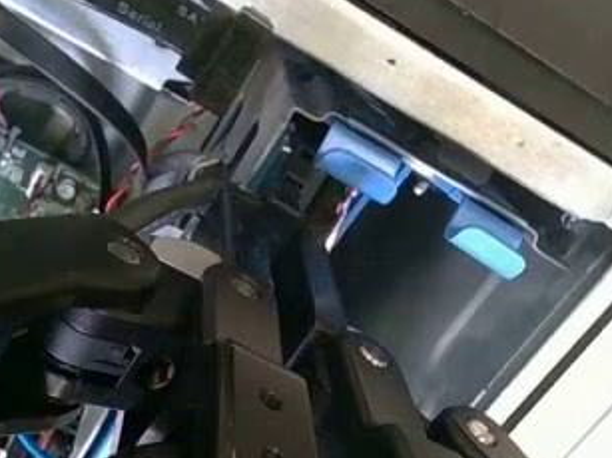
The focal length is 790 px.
**Question:** How far away from the viewer does the spot at pixel (30, 86) sit? Roughly is fine.
**Answer:** Roughly 27 cm.

**Question:** Less than 6 cm from the camera: is that where the spot at pixel (254, 54) is? Return a boolean.
**Answer:** False

**Question:** how far away is the spot at pixel (284, 216) from the spot at pixel (445, 249)
Roughly is fine.
**Answer:** About 8 cm.

